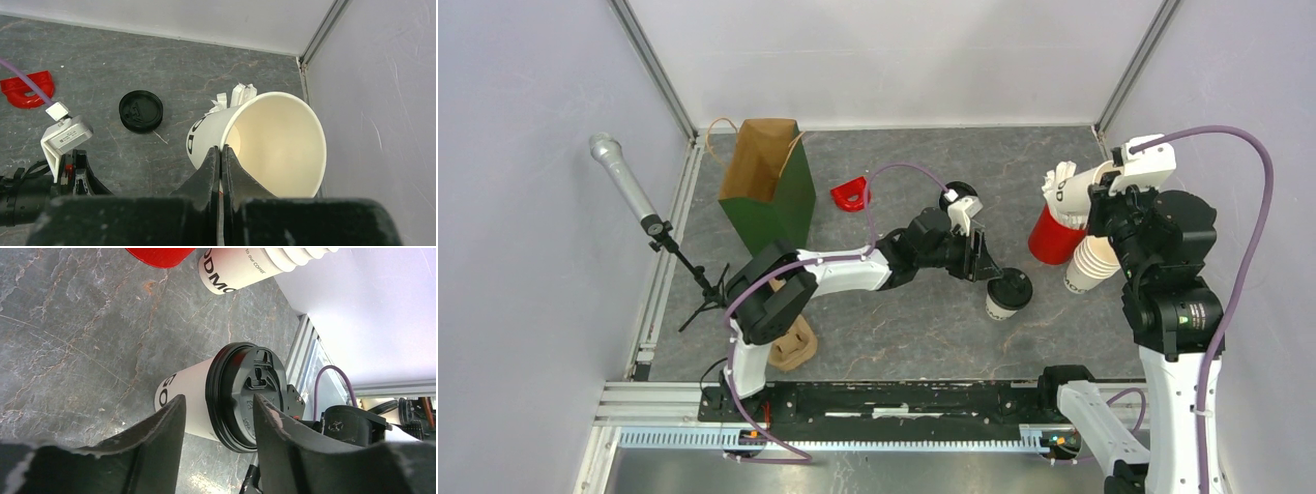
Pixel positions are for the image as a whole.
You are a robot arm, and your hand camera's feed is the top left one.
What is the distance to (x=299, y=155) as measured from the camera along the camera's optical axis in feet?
0.604

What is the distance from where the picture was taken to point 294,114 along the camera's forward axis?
17.3 centimetres

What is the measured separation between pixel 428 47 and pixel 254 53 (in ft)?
1.440

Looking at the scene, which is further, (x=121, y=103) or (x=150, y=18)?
(x=150, y=18)

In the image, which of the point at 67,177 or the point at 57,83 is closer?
the point at 67,177

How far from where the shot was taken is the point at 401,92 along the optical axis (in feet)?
1.299

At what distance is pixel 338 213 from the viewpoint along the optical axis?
0.032 meters

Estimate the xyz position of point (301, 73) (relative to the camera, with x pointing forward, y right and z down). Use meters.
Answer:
(0.726, 0.250, -0.149)

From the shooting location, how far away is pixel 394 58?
16.51 inches

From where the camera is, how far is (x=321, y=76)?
67.3 centimetres

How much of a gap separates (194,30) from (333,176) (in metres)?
0.542

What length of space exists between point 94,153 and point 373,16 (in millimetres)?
645

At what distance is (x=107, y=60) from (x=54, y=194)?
460mm

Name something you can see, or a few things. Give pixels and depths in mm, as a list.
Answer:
- loose black lid [141, 110]: 550 mm
- lidless paper cup [274, 140]: 200 mm

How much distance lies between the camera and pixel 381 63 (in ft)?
1.473

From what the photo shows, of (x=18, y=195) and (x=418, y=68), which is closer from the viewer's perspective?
(x=18, y=195)

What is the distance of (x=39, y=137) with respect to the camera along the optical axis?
0.531 metres

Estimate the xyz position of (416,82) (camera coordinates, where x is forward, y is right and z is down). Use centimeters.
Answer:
(36.9, 30.9, -6.4)
